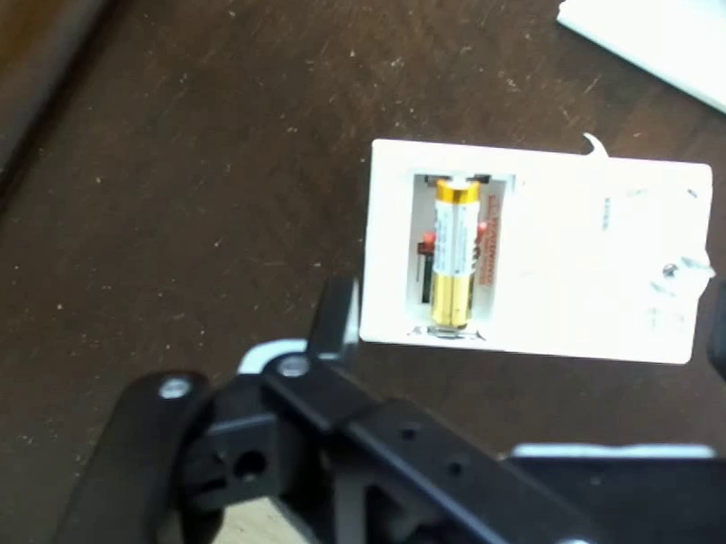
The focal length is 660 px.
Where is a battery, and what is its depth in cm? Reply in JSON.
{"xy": [457, 191], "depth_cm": 21.7}
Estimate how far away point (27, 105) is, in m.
0.244
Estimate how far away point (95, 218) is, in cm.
25.9
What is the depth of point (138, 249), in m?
0.260
